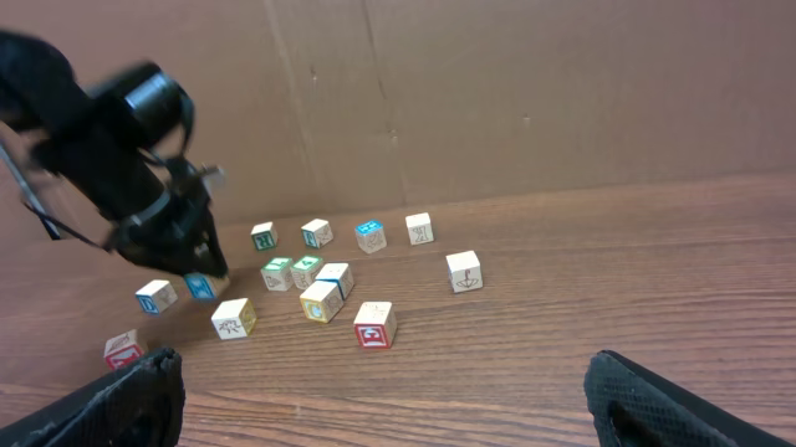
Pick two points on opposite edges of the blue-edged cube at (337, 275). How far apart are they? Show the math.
Real size ≈ 4.1 cm
Edges: (323, 265), (353, 287)
Size in pixels = √((353 - 323)² + (287 - 265)²) = 37 px
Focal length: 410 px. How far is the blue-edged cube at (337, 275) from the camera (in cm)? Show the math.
Depth = focal length × real size / size in pixels = 410 × 4.1 / 37 = 45.4 cm
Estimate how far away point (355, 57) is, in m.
0.574
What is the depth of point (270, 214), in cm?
73.8
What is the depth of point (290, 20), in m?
0.572
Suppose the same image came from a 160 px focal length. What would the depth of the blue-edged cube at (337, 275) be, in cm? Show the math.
Depth = focal length × real size / size in pixels = 160 × 4.1 / 37 = 17.7 cm
